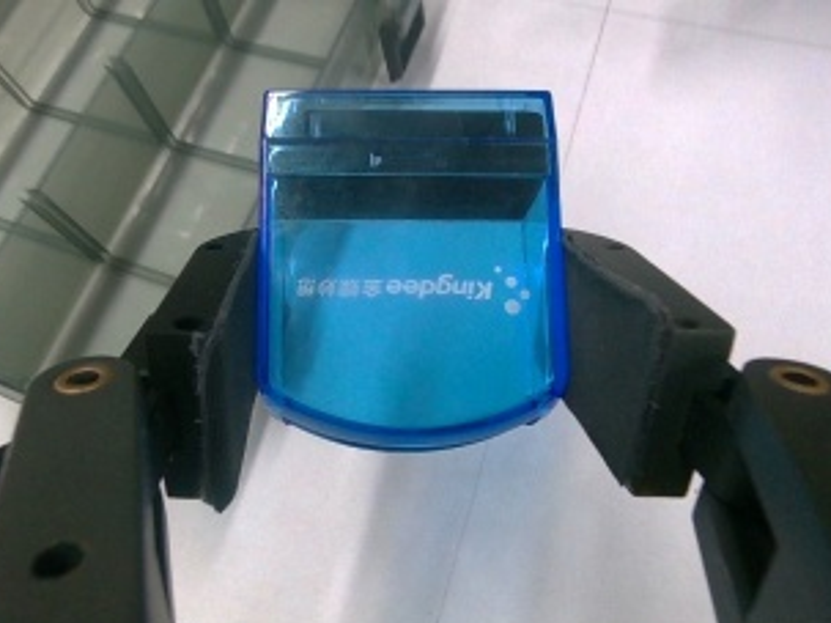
the translucent blue case at column 412, row 349 real width: 0.051 meters
camera-to-translucent blue case at column 412, row 349 distance: 0.097 meters
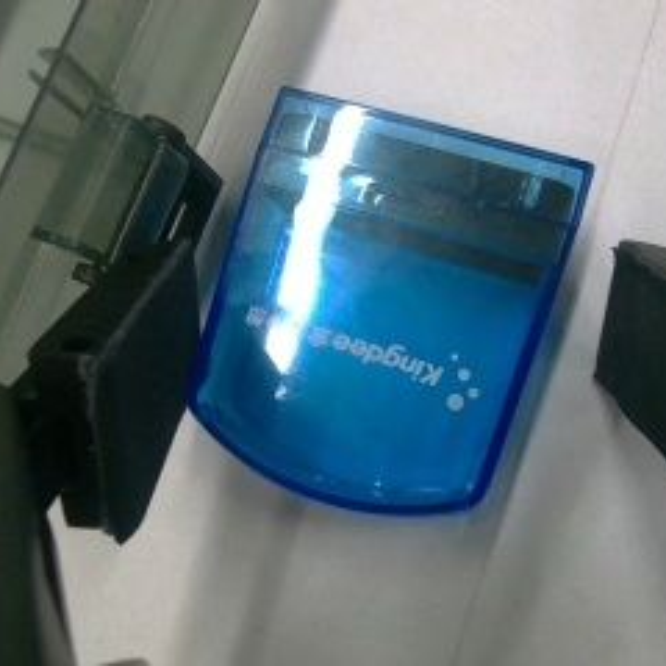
the blue plastic case at column 409, row 217 real width: 0.048 meters
camera-to-blue plastic case at column 409, row 217 distance: 0.090 meters
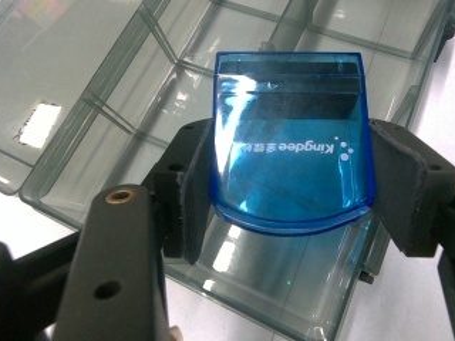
camera-to-blue plastic case at column 295, row 186 distance: 0.097 meters
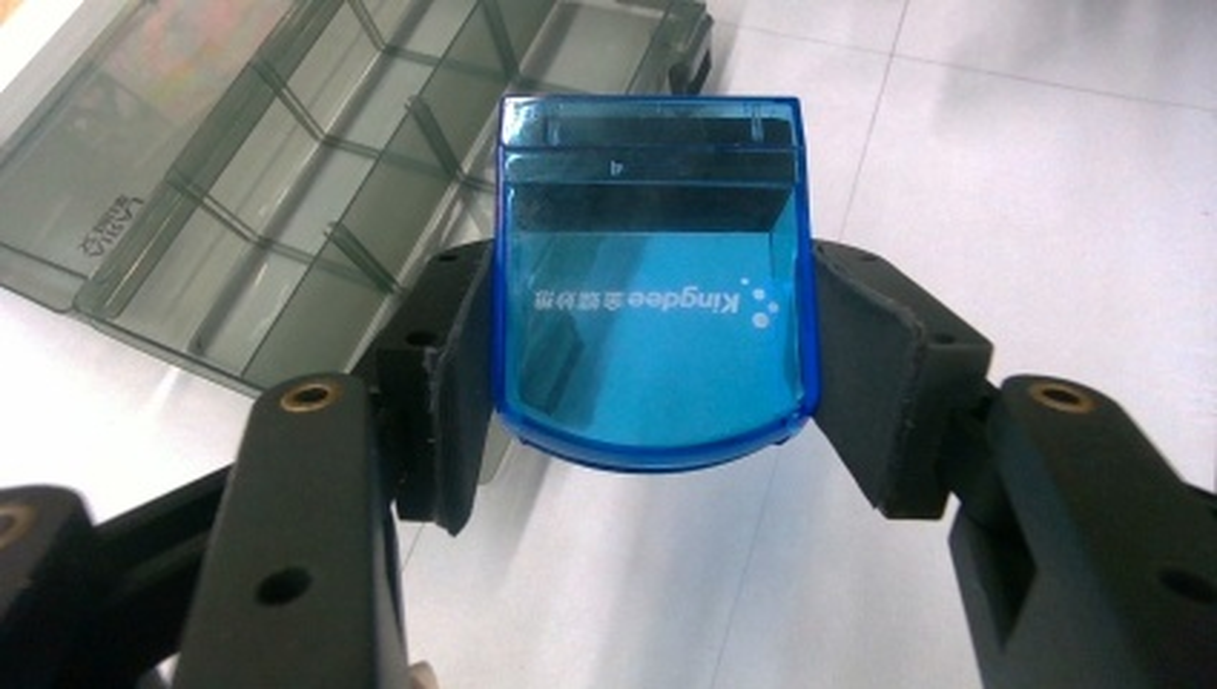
camera-to-translucent blue case at column 655, row 366 distance: 0.098 meters
